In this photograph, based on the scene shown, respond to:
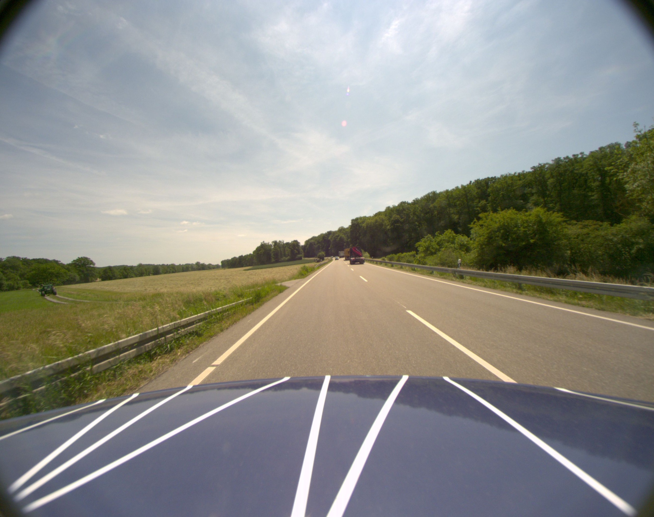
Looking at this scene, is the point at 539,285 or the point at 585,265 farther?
the point at 585,265

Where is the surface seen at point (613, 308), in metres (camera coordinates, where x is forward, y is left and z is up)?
(5.75, -7.14, -1.18)

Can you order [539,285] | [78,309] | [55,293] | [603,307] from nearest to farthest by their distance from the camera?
[603,307] < [539,285] < [78,309] < [55,293]

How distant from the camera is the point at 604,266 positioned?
720 inches

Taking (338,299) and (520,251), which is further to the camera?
(520,251)

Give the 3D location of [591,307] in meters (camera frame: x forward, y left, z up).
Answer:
(6.20, -7.11, -1.24)

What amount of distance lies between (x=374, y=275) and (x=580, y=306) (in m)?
12.9

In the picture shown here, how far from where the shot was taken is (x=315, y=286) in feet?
44.3

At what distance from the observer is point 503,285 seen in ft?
37.7

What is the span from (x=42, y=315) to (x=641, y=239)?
5277cm

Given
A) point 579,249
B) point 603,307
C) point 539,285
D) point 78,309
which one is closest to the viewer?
point 603,307

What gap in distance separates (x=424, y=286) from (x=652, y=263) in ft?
62.7

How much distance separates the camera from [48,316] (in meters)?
22.1

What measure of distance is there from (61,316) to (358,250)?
39536 mm

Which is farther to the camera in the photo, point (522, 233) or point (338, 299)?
point (522, 233)

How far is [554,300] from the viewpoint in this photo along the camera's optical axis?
744 cm

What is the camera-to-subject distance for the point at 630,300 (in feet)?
18.1

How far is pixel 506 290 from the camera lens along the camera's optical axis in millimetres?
9224

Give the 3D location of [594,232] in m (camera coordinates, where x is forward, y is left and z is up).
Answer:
(17.50, -20.28, 2.17)

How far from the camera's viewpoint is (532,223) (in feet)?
63.0

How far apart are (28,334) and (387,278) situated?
2294 cm

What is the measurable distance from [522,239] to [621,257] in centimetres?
615

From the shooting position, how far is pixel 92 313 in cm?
2203
